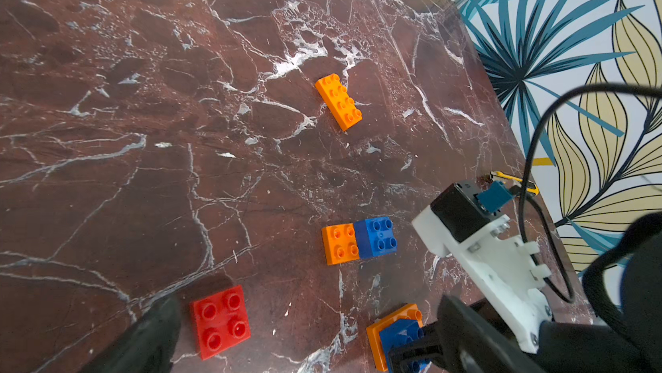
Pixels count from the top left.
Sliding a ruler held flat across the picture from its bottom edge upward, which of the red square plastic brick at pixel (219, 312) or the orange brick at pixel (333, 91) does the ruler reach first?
the red square plastic brick
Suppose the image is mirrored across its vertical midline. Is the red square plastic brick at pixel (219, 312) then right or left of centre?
right
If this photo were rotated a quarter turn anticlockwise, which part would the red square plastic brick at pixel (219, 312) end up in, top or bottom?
bottom
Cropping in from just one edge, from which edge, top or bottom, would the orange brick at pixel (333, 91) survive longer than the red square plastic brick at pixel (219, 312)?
bottom
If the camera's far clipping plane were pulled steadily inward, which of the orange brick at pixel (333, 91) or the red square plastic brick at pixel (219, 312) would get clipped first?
the orange brick
